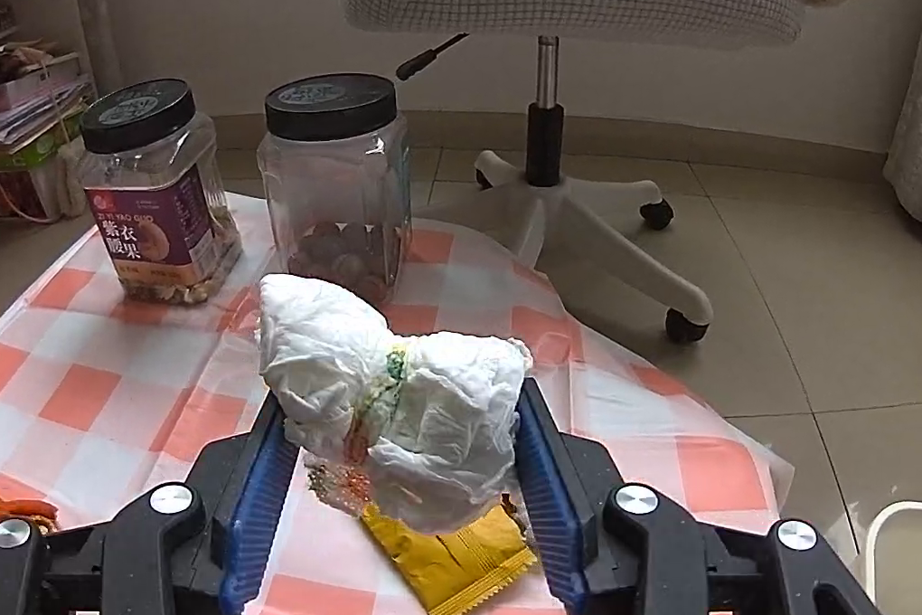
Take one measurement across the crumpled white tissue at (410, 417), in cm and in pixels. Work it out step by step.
True size ≈ 5.1 cm
Opposite edges: (260, 372), (515, 449)
Size in the image = √((515 − 260)² + (449 − 372)²) = 266 px
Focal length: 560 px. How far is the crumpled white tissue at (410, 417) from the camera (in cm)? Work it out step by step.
Distance from the camera = focal length × true size ÷ size in the image = 560 × 5.1 ÷ 266 = 10.7 cm
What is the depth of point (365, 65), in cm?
120.7
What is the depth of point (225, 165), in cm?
129.4
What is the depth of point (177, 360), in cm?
38.5
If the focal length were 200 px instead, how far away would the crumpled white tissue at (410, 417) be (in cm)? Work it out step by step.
Distance from the camera = focal length × true size ÷ size in the image = 200 × 5.1 ÷ 266 = 3.8 cm
